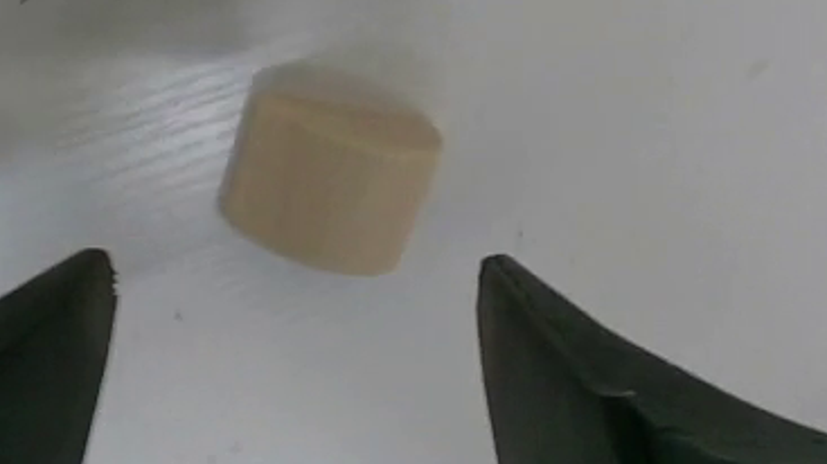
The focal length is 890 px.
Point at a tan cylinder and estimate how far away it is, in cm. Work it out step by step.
Pixel: (334, 165)
Edge pixels: (299, 262), (358, 86)
Span in pixels = √((358 - 299)² + (262 - 86)²) = 186 px
Physical span ≈ 4.0 cm
Depth = focal length · physical span / span in pixels = 890 · 4.0 / 186 = 19.1 cm
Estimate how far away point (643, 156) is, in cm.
24.1
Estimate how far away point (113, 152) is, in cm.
17.0
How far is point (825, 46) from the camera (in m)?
0.257
